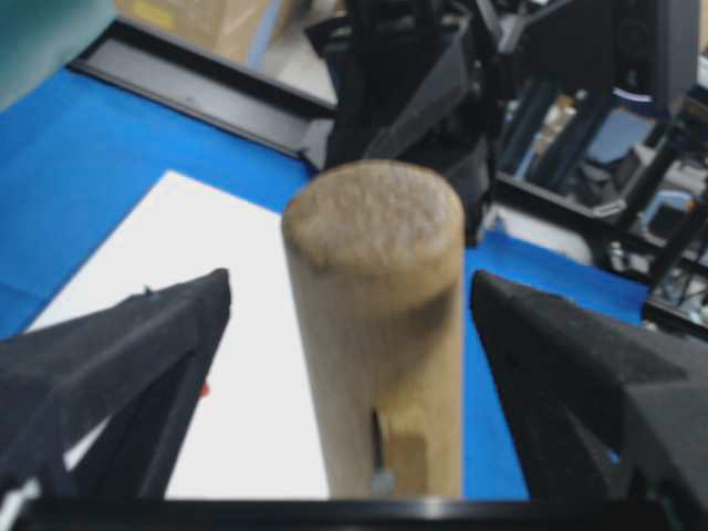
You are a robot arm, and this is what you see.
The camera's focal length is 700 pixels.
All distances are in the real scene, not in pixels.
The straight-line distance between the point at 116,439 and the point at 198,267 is 419 millimeters.
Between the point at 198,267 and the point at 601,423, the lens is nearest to the point at 601,423.
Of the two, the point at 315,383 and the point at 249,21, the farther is the point at 249,21.
